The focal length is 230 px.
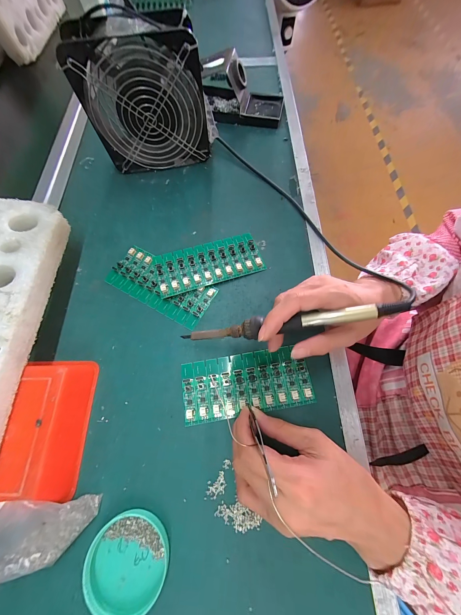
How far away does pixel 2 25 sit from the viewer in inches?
16.48

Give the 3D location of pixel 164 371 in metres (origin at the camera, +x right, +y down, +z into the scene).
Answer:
(-0.075, 0.072, 0.262)

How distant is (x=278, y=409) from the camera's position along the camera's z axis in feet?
0.799

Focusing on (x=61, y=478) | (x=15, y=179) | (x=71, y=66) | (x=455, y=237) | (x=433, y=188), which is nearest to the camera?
(x=61, y=478)

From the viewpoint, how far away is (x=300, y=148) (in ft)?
1.211

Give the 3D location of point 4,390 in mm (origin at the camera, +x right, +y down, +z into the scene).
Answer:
(-196, 72, 204)

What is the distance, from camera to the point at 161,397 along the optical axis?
252 mm

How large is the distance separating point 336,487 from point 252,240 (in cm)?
26.8

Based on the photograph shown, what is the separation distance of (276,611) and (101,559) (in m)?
0.152

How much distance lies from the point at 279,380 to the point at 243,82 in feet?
1.512

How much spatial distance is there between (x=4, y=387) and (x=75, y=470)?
0.104 meters

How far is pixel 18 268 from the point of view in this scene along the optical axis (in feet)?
0.776

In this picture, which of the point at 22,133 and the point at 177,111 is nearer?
the point at 177,111

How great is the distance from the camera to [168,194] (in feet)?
1.149

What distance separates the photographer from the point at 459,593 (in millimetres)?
148

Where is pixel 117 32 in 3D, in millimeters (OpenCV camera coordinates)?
(-115, -281, 228)

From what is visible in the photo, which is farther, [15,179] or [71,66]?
[15,179]

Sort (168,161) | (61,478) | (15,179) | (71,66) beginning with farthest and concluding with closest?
(15,179) → (168,161) → (71,66) → (61,478)

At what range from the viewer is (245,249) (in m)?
0.309

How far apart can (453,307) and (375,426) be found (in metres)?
0.200

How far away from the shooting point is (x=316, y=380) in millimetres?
253

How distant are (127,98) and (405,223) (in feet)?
4.925

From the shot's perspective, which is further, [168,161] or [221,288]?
[168,161]
